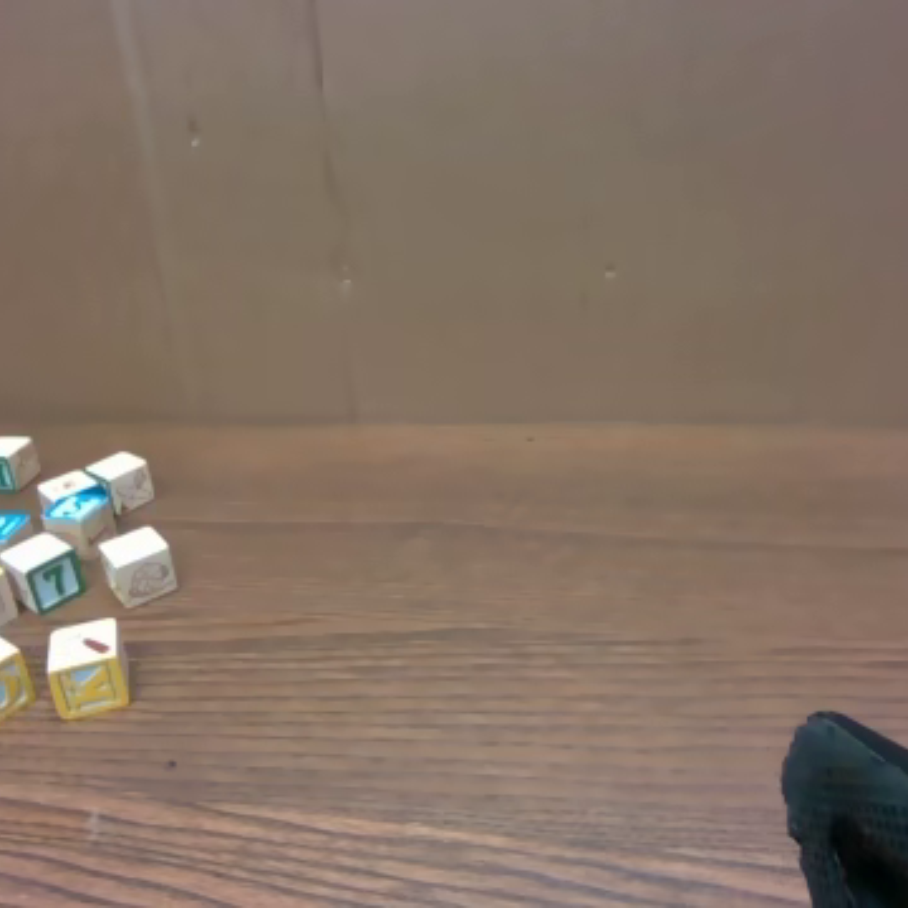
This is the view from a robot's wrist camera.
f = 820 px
If a curtain were drawn across the photo starting from the right edge, would the blue-faced cube at pixel <41, 566> be hidden before the centre is?
No
Assuming grippers parked at each side edge of the image and the closer one picks things up, will the left gripper pick up the butterfly cube at pixel <137, 558>?
Yes
A person stands in front of the camera, facing it. Which of their hands, left or right, is farther from the butterfly cube at pixel <137, 558>?
Left
